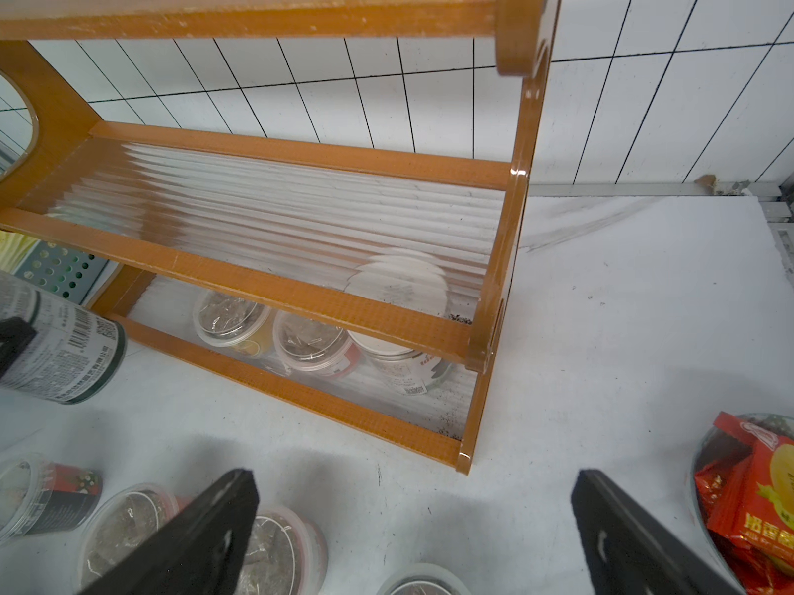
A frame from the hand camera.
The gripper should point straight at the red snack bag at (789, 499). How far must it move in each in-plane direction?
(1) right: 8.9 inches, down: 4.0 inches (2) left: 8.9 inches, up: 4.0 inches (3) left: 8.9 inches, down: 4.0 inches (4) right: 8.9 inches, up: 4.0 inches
(1)
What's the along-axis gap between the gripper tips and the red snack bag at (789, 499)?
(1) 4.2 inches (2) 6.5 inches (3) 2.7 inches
(3)
